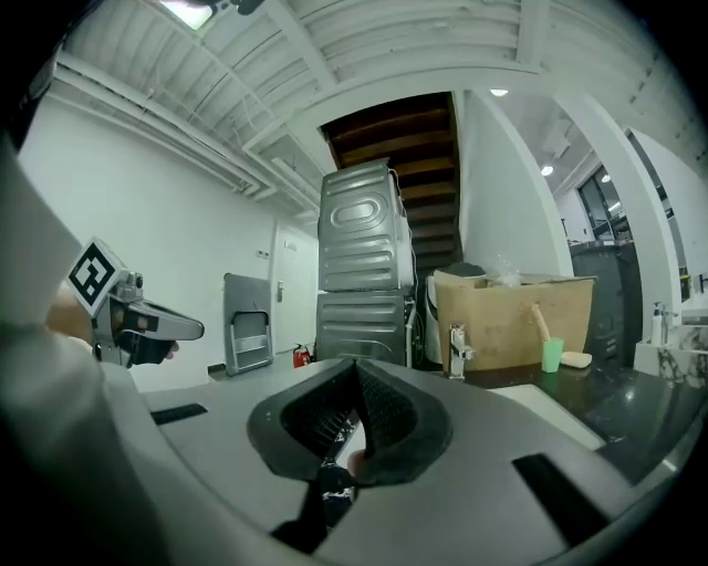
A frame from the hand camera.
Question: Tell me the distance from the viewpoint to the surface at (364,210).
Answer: ~92.9 cm

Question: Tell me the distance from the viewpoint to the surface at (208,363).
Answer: ~133.6 cm

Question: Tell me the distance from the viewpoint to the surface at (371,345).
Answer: ~82.5 cm

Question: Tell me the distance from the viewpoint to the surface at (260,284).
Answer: ~195.3 cm

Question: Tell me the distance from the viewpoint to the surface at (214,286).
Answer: ~154.3 cm

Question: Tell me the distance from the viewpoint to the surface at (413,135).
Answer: ~129.5 cm

